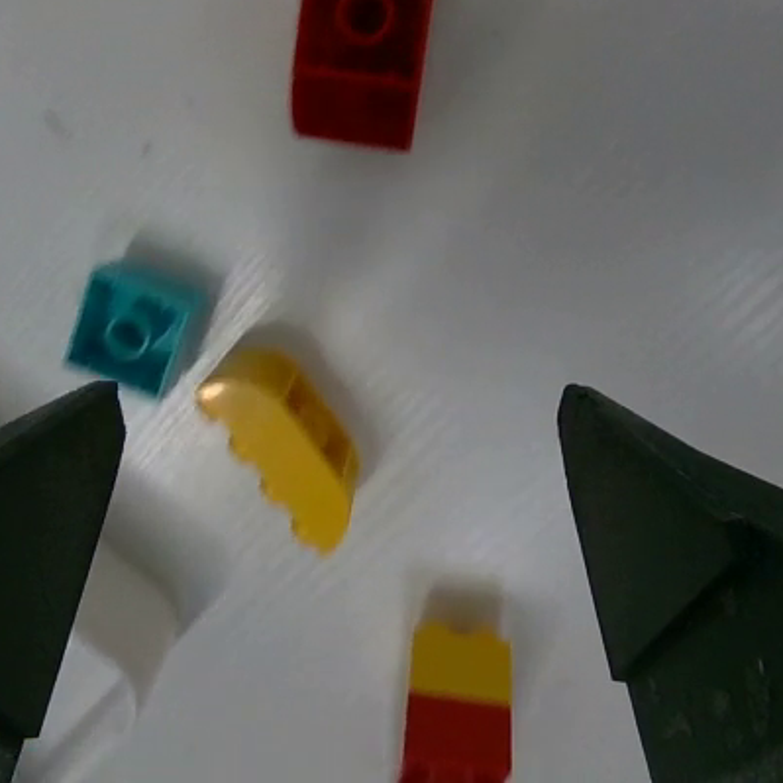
<question>Suppose the curved yellow brick seen at (283, 430) and the small teal lego seen at (136, 336) swapped positions. From the camera's view, which side of the curved yellow brick seen at (283, 430) would the small teal lego seen at (136, 336) sit on, right or left?</question>
<answer>right</answer>
<question>If the small teal lego seen at (136, 336) were pushed directly away from the curved yellow brick seen at (283, 430), would it move to the left or right in the image?</question>
<answer>left</answer>
